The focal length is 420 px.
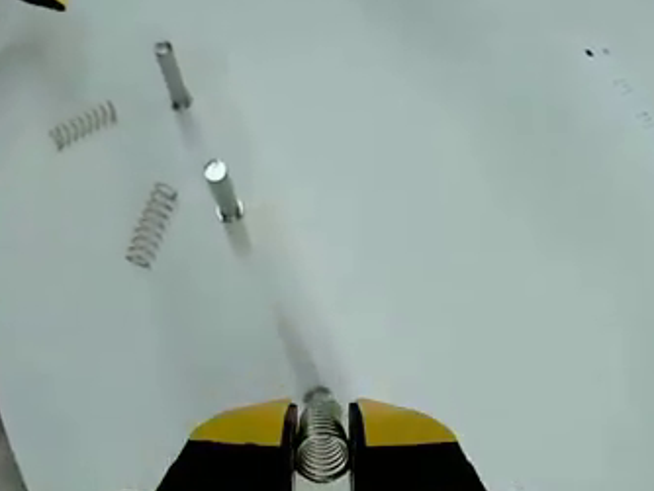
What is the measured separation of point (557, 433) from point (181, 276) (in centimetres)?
25.9

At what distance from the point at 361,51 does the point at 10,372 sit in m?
0.341

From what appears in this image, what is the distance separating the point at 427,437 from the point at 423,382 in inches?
5.83

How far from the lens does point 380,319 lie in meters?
0.236

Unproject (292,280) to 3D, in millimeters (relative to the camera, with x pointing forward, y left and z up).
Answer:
(238, 20, -20)

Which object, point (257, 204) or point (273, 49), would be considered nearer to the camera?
point (257, 204)

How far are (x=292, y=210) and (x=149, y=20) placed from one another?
0.215 m

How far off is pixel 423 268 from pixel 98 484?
23.8 centimetres

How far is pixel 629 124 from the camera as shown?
0.311 metres

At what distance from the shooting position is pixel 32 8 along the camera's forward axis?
291mm

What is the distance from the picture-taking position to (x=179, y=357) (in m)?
0.218

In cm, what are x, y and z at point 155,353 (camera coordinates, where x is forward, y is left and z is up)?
(21.8, 9.7, -6.3)

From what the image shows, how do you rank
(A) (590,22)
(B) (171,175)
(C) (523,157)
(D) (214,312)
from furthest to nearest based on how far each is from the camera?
1. (A) (590,22)
2. (C) (523,157)
3. (B) (171,175)
4. (D) (214,312)

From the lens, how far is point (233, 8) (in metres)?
0.300

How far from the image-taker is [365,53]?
29.5 centimetres

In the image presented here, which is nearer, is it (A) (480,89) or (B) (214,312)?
(B) (214,312)

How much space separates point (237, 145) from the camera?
261 mm

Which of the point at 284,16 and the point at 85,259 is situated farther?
the point at 284,16

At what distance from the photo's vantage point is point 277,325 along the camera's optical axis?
0.229 metres

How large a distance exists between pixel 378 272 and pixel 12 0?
18.40 inches

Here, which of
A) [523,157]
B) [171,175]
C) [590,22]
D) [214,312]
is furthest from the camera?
[590,22]

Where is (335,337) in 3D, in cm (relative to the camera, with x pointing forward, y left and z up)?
(23.0, -0.5, -5.2)

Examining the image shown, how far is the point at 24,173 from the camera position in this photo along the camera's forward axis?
0.791 feet
